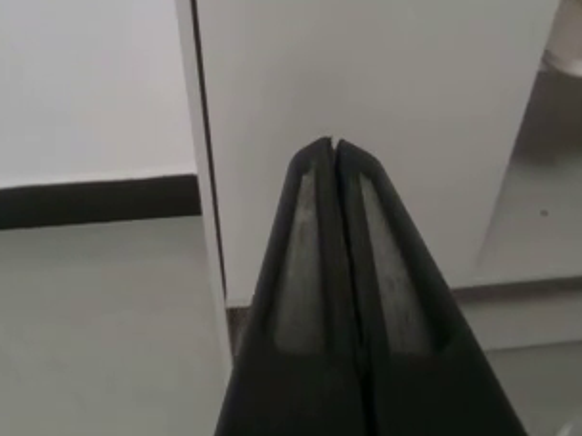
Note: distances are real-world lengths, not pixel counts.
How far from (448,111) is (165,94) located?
40.0 cm

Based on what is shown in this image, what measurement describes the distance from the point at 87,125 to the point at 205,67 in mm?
420

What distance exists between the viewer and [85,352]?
750 mm

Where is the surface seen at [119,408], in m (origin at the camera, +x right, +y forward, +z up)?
(-0.191, 0.706, -0.212)

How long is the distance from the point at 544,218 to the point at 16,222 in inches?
26.72

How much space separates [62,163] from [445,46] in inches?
21.92

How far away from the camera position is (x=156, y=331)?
0.769 meters

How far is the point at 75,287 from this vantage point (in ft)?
2.641

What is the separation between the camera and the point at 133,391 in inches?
28.35

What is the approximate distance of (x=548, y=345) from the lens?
30.11 inches

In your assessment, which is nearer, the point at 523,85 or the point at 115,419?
the point at 523,85

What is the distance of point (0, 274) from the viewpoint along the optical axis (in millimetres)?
817

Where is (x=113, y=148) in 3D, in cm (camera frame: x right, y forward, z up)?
(-23.0, 80.9, 9.1)

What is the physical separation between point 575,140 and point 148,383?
1.983ft

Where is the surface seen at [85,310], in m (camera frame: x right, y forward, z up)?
(-0.257, 0.785, -0.116)

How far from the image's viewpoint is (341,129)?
472 millimetres

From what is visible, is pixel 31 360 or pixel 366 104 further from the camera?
pixel 31 360

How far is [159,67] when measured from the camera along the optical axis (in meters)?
0.735

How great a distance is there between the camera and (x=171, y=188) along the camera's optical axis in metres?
0.854

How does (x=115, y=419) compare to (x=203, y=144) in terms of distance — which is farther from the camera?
(x=115, y=419)

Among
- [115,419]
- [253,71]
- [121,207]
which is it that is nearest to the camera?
[253,71]

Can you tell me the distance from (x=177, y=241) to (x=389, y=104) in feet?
1.530

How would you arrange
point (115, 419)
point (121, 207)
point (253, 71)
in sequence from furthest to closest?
point (121, 207), point (115, 419), point (253, 71)
